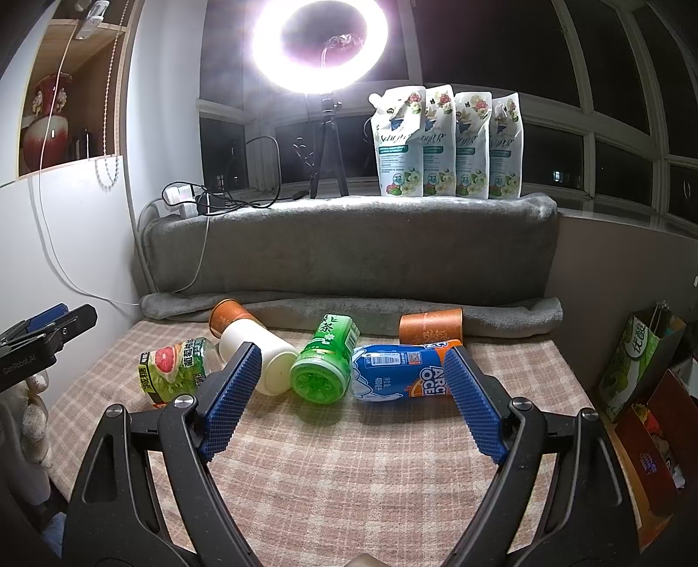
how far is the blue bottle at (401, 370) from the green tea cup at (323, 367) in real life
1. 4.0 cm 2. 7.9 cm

2

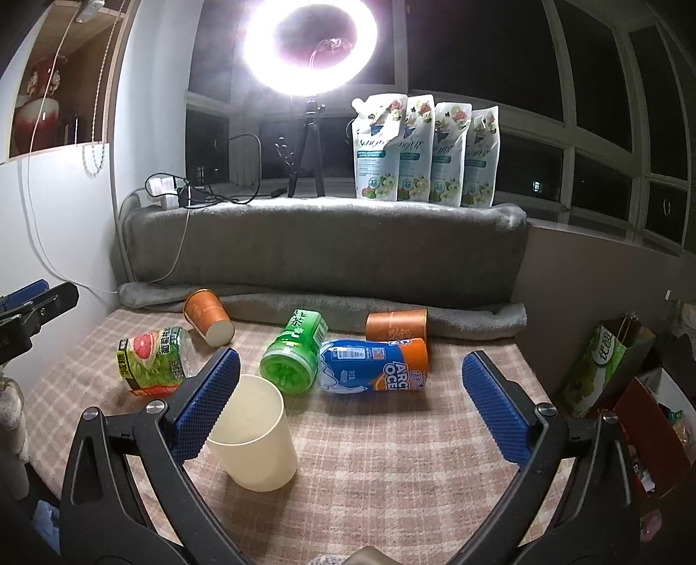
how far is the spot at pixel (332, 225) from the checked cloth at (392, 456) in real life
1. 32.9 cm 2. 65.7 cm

1

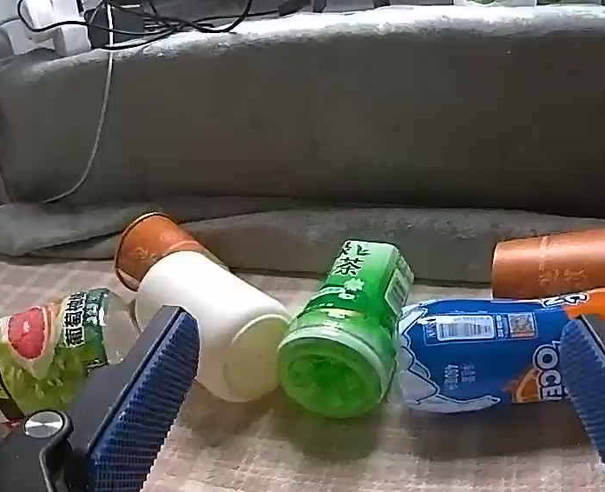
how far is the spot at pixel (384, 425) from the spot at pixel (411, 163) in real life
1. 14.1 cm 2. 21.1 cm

2

